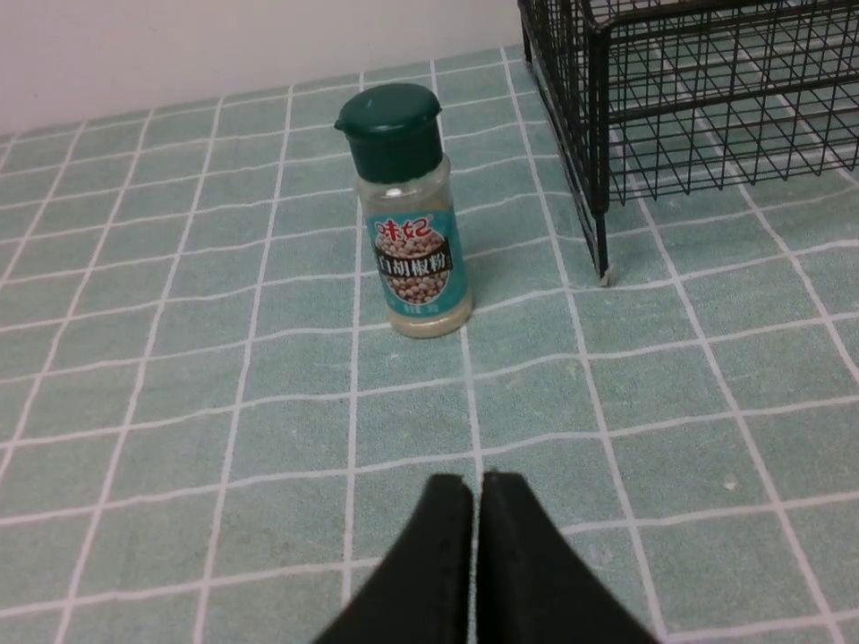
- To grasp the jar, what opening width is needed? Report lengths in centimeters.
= 3.4
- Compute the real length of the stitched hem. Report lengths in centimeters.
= Not in frame.
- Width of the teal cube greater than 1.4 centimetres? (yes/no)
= Not in view.
